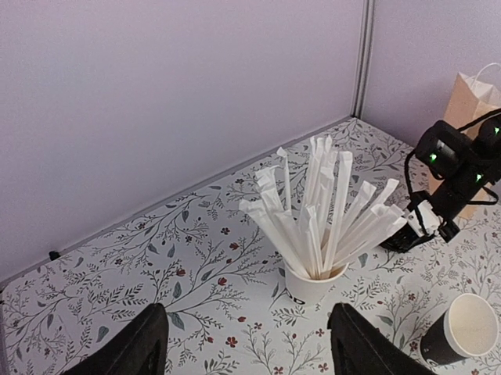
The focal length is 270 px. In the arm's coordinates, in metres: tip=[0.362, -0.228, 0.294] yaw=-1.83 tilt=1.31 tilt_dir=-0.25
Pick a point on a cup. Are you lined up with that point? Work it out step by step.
Cup: pixel (451, 340)
Where the gripper would land if lowered straight down: below the image
Offset right in the image ≈ 0.233 m
Offset up in the image ≈ 0.006 m
Image right, in the arm's axes = (cos(yaw), sin(yaw)) = (cos(-1.83), sin(-1.83)) = (-0.256, -0.967)
Image up, in the arm's axes = (-sin(yaw), cos(yaw)) = (0.967, -0.256)
Move = offset right * image right + offset up * image up = 0.233 * (-0.256, -0.967) + 0.006 * (0.967, -0.256) = (-0.054, -0.227) m
Goal = tip + move = (0.362, -0.228) + (-0.054, -0.227) = (0.308, -0.455) m
Distance to move = sqrt((-0.054)^2 + (-0.227)^2) = 0.233 m
Lined up (within 0.02 m)? 0.233 >= 0.02, so no
